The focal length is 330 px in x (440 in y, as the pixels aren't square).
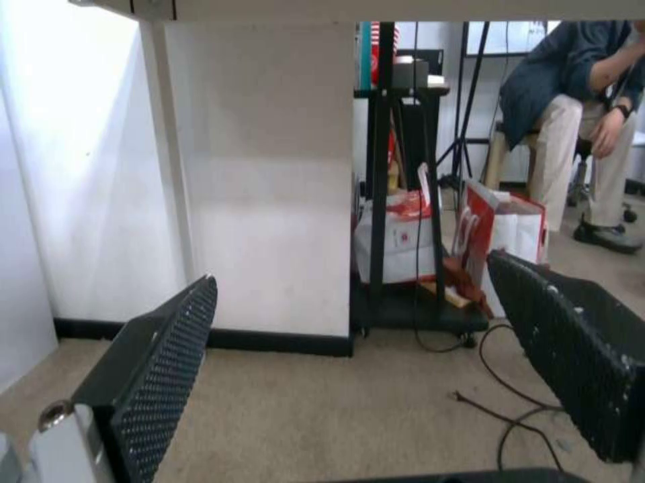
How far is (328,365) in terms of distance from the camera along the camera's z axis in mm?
921

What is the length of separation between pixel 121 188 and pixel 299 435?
668 mm

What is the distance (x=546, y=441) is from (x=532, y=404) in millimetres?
138

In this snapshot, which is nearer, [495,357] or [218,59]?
[218,59]

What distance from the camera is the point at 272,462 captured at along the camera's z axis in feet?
2.231

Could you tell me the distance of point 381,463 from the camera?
26.72 inches

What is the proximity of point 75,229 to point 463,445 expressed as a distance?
42.61 inches

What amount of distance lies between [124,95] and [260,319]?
21.99 inches

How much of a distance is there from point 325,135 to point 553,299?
74.6cm

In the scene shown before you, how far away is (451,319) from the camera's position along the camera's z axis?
98.4cm

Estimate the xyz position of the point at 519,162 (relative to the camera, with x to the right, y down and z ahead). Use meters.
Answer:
(1.646, -0.528, 2.754)

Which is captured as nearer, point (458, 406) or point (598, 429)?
point (598, 429)

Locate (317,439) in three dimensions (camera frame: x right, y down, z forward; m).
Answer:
(-0.013, 0.321, 0.726)

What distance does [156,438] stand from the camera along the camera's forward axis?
0.258 ft

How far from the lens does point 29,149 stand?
85.9 cm

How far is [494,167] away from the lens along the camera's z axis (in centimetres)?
184.7

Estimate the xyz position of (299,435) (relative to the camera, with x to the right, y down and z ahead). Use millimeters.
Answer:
(-54, 318, 735)

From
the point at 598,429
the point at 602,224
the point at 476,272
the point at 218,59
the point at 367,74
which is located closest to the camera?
the point at 598,429

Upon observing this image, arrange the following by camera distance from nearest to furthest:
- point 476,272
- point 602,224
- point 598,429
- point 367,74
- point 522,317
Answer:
point 598,429
point 522,317
point 367,74
point 476,272
point 602,224

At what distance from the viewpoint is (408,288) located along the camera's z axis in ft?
3.656

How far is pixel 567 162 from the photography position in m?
1.440

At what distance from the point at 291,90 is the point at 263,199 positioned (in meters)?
0.216

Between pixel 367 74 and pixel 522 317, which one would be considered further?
pixel 367 74
